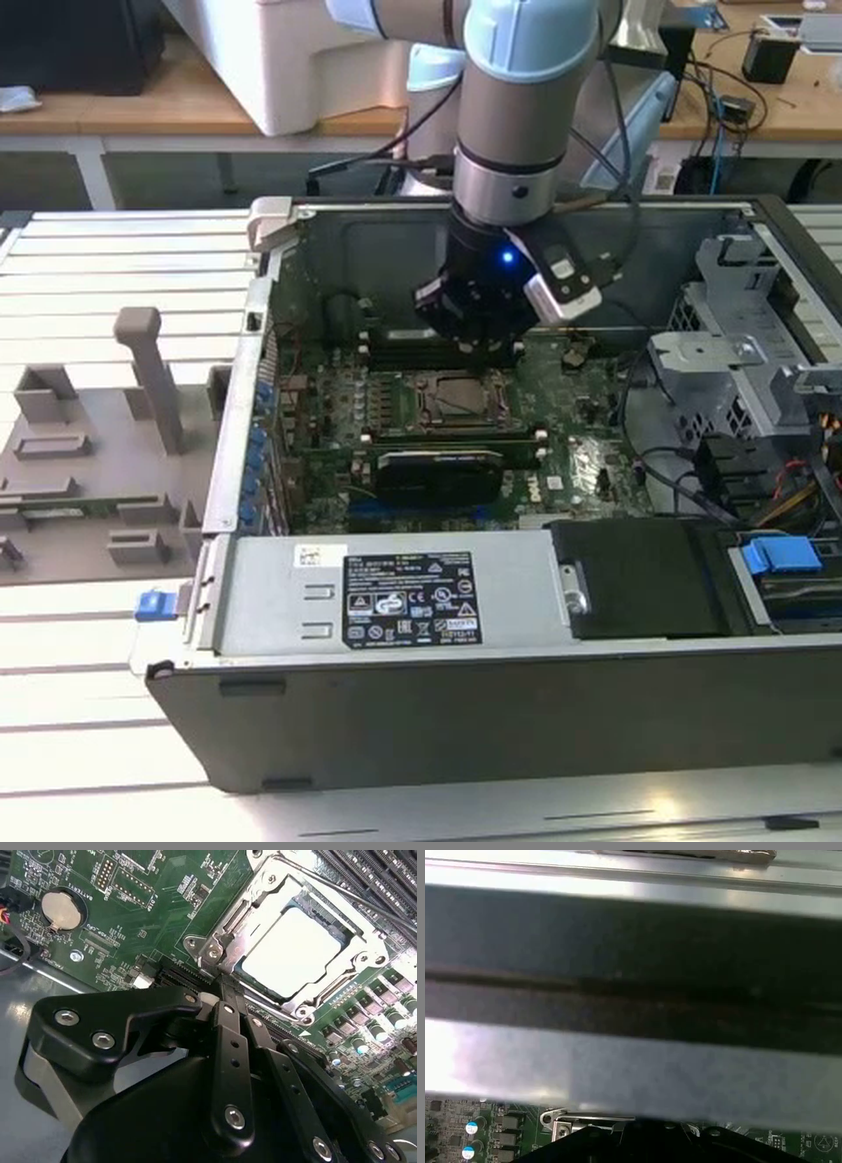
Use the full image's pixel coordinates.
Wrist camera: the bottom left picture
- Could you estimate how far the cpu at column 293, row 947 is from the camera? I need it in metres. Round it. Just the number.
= 0.14
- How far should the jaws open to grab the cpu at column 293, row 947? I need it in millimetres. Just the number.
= 44
